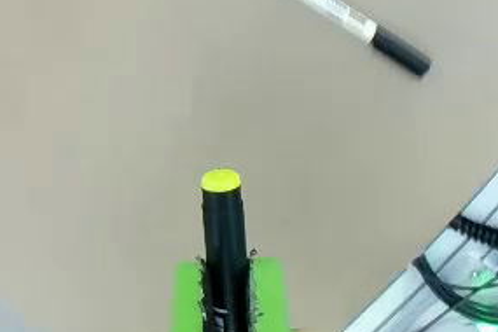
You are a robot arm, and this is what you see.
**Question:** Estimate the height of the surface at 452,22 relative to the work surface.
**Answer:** Approximately 0.0 inches.

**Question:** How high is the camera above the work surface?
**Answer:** Approximately 18.8 inches.

